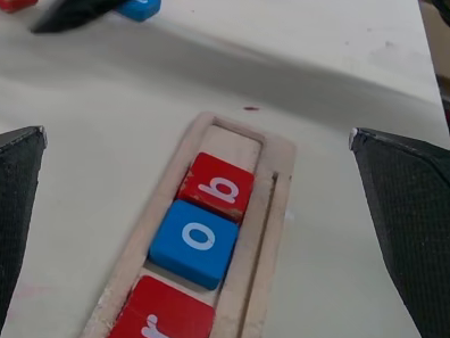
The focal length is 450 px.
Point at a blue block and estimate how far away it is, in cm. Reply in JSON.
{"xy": [194, 240], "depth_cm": 19.7}
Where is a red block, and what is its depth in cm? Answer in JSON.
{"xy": [159, 336], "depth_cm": 16.1}
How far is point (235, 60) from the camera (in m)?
0.343
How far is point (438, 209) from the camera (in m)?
0.072
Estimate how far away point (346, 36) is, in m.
0.418
